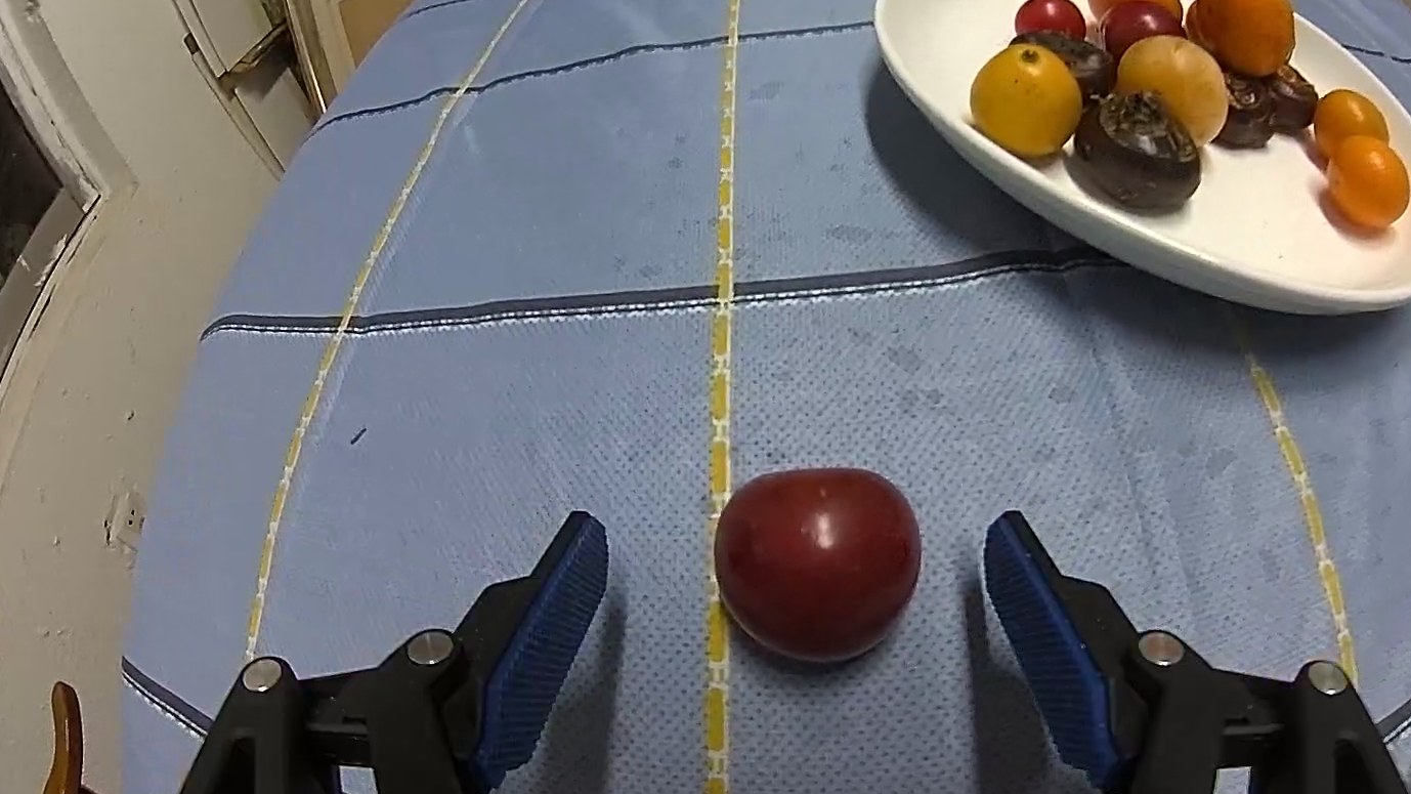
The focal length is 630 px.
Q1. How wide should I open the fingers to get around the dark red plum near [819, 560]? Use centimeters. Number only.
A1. 3.8

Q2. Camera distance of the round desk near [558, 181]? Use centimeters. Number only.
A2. 23.0

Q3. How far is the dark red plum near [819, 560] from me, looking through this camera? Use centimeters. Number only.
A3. 10.5

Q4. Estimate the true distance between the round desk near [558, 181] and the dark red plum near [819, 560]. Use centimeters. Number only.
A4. 19.0

